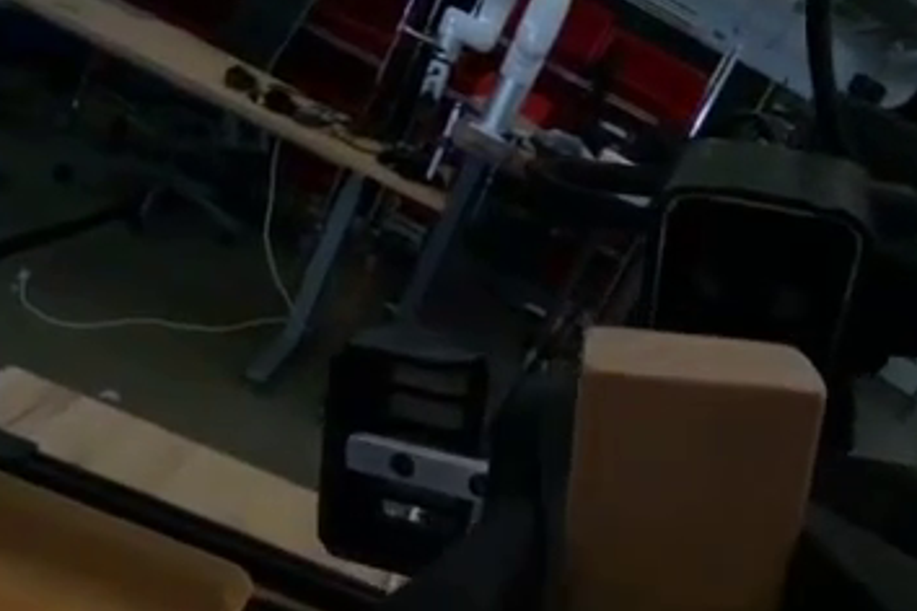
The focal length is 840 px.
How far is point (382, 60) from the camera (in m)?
3.33
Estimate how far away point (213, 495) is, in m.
0.60
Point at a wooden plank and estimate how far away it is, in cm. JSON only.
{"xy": [700, 410], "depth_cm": 8.8}
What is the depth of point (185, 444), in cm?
63.5
